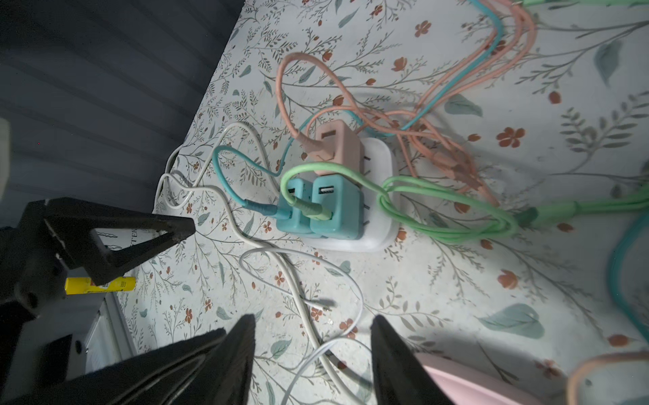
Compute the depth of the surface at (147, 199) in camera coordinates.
501 millimetres

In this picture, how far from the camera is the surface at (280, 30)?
377 millimetres

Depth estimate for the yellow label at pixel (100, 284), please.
171 millimetres

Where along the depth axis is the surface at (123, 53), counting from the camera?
397 millimetres

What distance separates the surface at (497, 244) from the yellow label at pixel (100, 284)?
296 millimetres

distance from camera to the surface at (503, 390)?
134 millimetres

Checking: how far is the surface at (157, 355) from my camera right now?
101 millimetres

